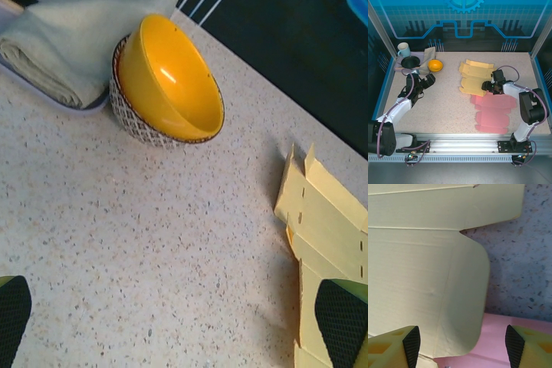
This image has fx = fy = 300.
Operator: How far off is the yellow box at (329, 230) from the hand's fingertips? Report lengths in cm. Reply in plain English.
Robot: Close to 42 cm.
